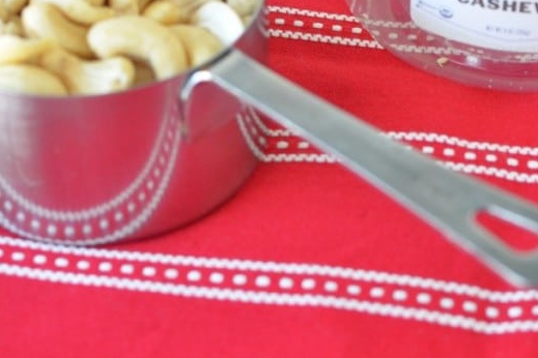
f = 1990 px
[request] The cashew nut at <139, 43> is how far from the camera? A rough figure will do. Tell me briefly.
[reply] Close to 0.44 m.
